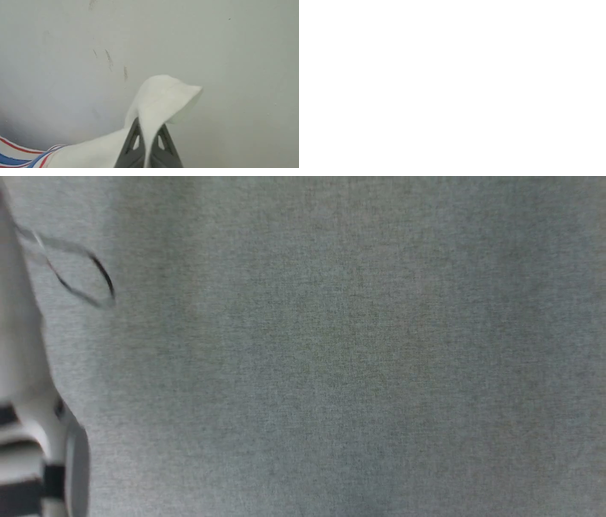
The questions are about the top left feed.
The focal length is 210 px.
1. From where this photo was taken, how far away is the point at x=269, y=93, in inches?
It's about 6.8 in away.
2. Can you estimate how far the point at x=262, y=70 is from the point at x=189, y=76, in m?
0.057 m
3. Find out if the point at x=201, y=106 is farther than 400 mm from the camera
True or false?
False
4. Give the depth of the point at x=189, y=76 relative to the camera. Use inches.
I'd estimate 7.2 in.
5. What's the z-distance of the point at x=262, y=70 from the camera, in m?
Estimated at 0.165 m.
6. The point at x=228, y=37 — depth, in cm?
16.0 cm, roughly.
